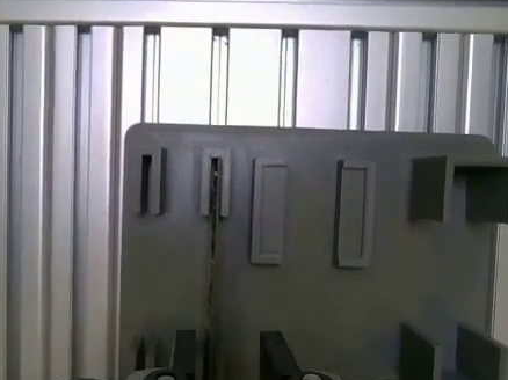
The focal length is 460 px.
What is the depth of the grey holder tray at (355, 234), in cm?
26.1
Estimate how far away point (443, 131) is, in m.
0.260
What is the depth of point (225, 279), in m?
0.258
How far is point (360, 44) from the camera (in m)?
0.264
